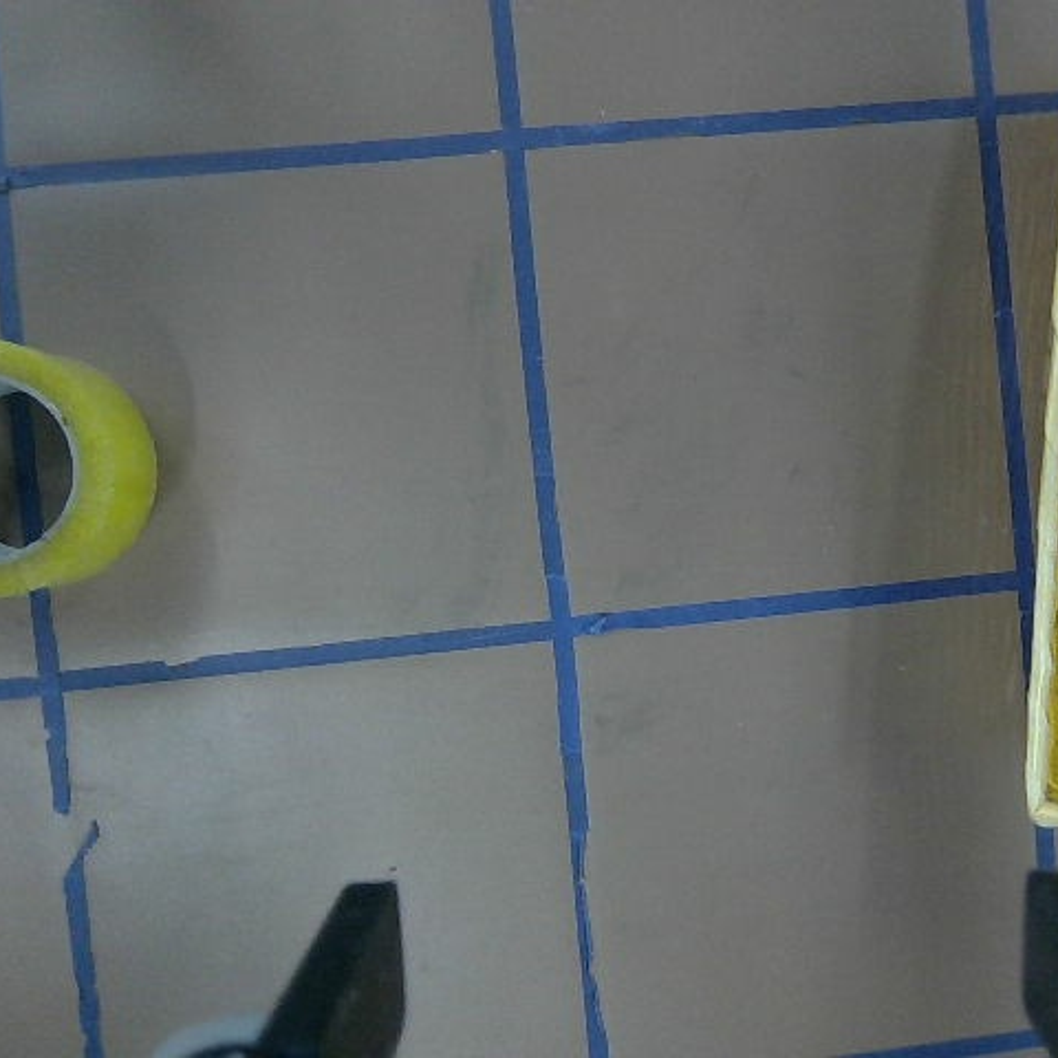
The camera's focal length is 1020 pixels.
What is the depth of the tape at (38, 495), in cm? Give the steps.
Actual size ~ 10.1 cm
Edge pixels: (38, 351), (38, 587)
Size in pixels = 587 - 351 = 236 px
Depth = focal length * actual size / size in pixels = 1020 * 10.1 / 236 = 43.7 cm
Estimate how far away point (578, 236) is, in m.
0.498
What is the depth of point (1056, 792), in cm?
45.2
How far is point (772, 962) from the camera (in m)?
0.517
